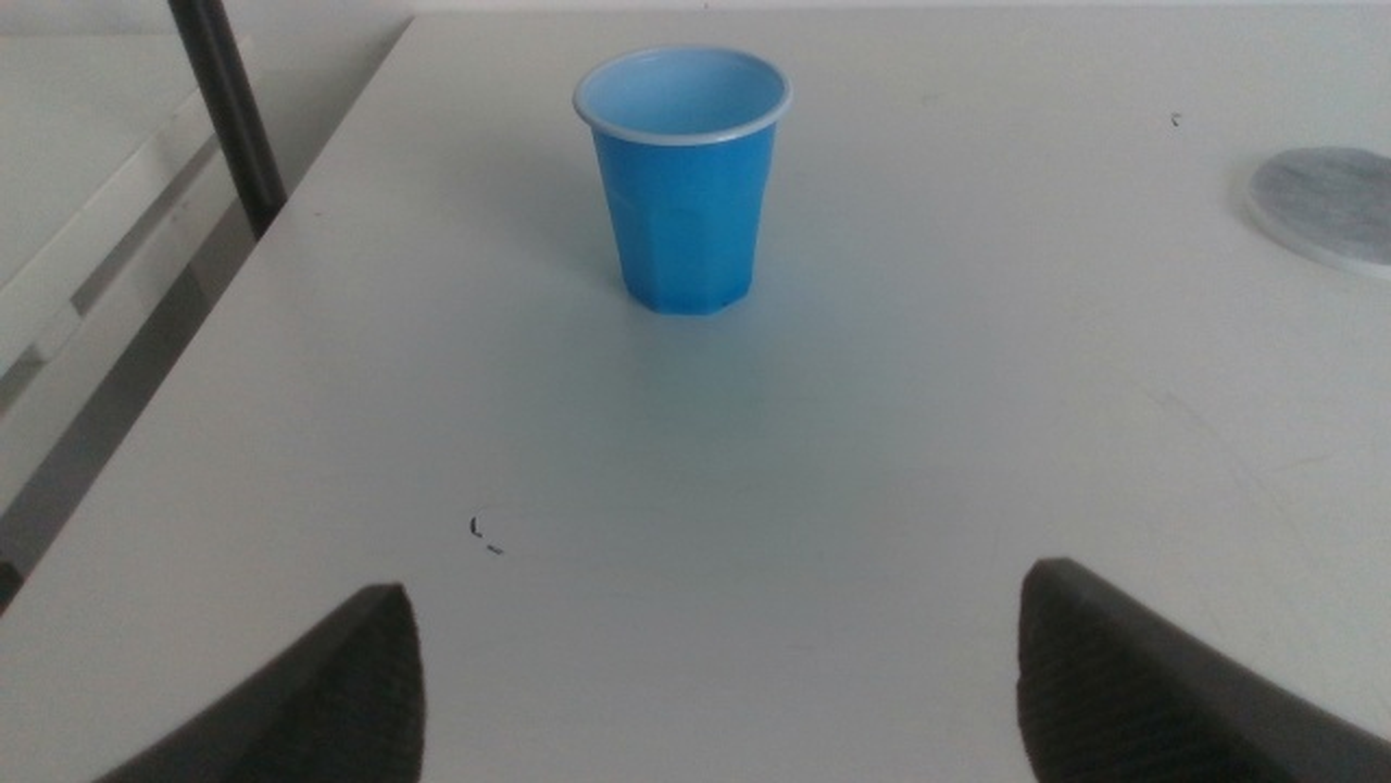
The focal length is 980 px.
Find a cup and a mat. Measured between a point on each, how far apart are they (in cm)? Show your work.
Cup: at (679, 179), depth ~ 32.6 cm
Mat: at (1329, 205), depth ~ 40.5 cm
Offset in the image plane ~ 26.5 cm
Depth offset = 40.5 - 32.6 = 7.9 cm
Total distance = sqrt(offset in the image plane**2 + depth offset**2) = sqrt(26.5**2 + 7.9**2) = 27.7 cm
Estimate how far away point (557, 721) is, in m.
0.247
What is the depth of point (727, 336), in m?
0.363
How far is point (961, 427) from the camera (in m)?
0.322
